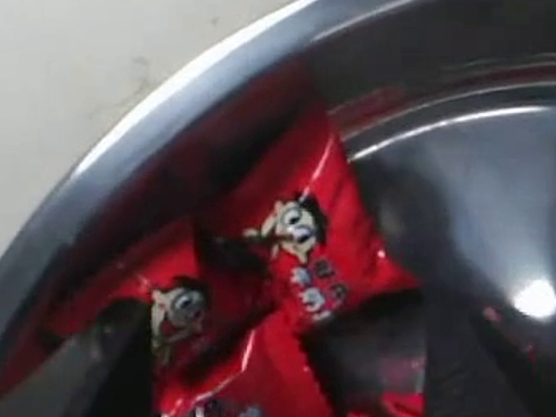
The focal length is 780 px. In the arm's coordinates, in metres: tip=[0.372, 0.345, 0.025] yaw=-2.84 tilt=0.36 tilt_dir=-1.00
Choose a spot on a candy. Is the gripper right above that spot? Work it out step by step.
Candy: at (297, 212)
Spot straight below the gripper: (304, 319)
Offset right in the image ~ -0.002 m
Offset up in the image ~ 0.020 m
Image right, in the arm's axes = (cos(yaw), sin(yaw)) = (cos(-2.84), sin(-2.84)) = (-0.955, -0.297)
Image up, in the arm's axes = (-sin(yaw), cos(yaw)) = (0.297, -0.955)
Move = offset right * image right + offset up * image up = -0.002 * (-0.955, -0.297) + 0.020 * (0.297, -0.955) = (0.008, -0.019) m
New position = tip + move = (0.372, 0.345) + (0.008, -0.019) = (0.380, 0.326) m
Distance to move = sqrt(0.008**2 + (-0.019)**2) = 0.021 m
Lined up (within 0.02 m)? 0.021 >= 0.02, so no
